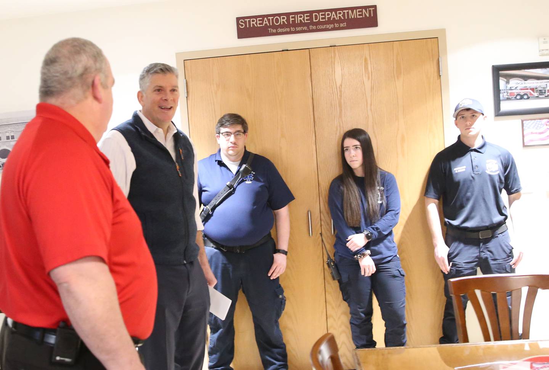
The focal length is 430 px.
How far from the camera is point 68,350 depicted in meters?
1.06

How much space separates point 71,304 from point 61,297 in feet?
0.11

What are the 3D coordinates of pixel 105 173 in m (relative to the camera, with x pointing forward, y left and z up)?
(1.11, 0.44, 0.03)

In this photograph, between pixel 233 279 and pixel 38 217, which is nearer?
pixel 38 217

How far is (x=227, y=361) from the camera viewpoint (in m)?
2.97

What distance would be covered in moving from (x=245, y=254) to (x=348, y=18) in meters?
1.80

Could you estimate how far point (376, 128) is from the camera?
121 inches

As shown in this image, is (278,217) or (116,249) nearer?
(116,249)

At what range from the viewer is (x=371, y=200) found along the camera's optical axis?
113 inches

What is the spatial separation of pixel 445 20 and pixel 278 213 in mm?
1810

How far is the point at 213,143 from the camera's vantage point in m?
3.15

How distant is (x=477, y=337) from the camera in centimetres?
315

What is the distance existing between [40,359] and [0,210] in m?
0.38

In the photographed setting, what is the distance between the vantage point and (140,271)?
1.23m

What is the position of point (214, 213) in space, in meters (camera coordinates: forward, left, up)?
(2.79, 0.39, -0.18)

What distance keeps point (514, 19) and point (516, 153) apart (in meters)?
0.94

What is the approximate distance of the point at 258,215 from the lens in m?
2.81

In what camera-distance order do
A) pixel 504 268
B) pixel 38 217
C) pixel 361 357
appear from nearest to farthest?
pixel 38 217
pixel 361 357
pixel 504 268

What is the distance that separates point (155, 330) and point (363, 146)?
1809mm

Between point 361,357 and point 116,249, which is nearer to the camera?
point 116,249

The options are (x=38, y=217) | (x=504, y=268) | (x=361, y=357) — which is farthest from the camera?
(x=504, y=268)

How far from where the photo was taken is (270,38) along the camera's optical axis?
3.09 m

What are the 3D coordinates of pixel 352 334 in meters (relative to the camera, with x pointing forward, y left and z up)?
(2.95, -0.54, -1.04)
